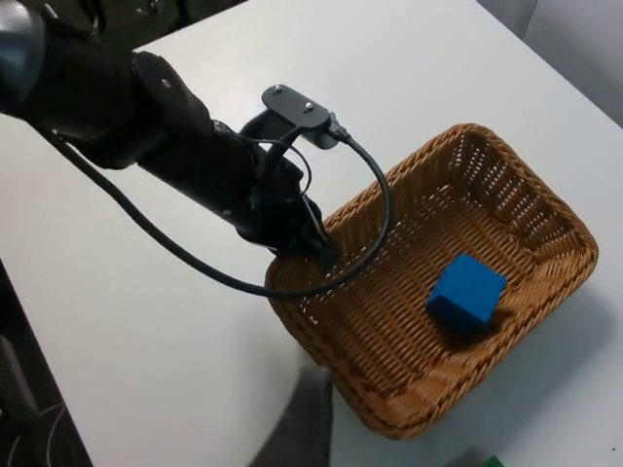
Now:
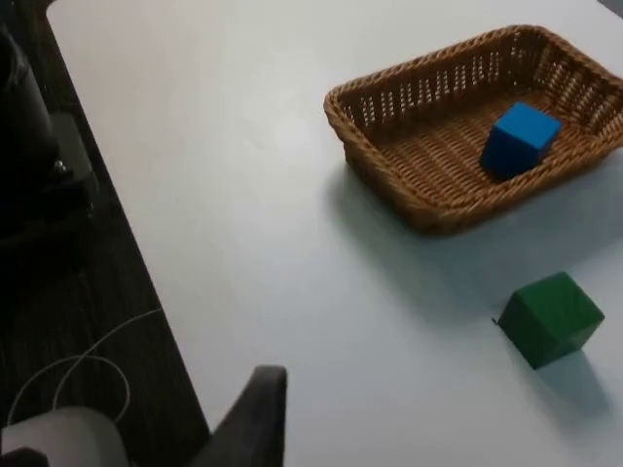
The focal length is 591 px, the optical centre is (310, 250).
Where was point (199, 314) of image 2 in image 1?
out of view
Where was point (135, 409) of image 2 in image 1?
hidden
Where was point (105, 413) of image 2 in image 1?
hidden
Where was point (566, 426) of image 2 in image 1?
out of view
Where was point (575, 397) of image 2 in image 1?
out of view
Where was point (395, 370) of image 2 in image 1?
out of view
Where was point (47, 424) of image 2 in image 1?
out of view
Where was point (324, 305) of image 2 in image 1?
out of view
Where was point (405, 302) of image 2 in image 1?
out of view
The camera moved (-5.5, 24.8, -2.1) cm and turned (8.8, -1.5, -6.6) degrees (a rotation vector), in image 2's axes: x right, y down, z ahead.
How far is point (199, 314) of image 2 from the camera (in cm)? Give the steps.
Same point in image 1: out of view, so can't triangulate
Depth ≈ 49.5 cm
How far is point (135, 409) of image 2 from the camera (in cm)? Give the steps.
Same point in image 1: hidden, so can't triangulate
Depth ≈ 129.3 cm
